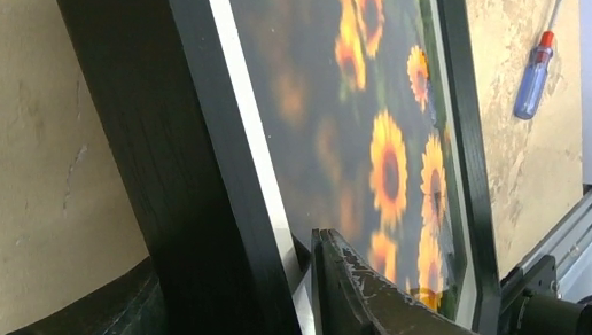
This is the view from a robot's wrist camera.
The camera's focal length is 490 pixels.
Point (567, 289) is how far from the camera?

approximately 64.6 cm

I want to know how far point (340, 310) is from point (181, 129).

approximately 4.6 cm

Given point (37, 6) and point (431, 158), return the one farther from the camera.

point (431, 158)

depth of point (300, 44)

approximately 14.6 cm

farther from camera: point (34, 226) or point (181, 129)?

point (34, 226)

